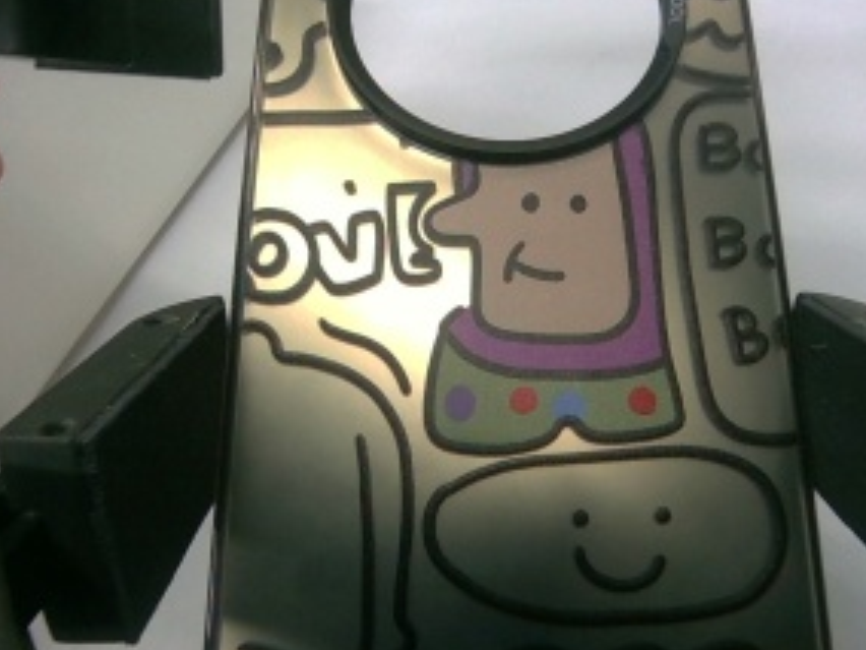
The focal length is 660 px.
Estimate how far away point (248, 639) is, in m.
0.077
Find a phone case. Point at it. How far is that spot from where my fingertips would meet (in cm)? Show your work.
Where the fingertips would meet: at (511, 395), depth ≈ 11.2 cm
Phone case: at (516, 520), depth ≈ 7.6 cm
Forward = object depth − fingertip depth = 7.6 − 11.2 = -3.6 cm
Right of the fingertips ≈ -0.2 cm
Down from the fingertips ≈ 1.2 cm
Distance = √(forward² + right² + down²) = √((-3.6)² + (-0.2)² + 1.2²) = 3.8 cm
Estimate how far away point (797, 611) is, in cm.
7.5
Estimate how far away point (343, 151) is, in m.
0.089
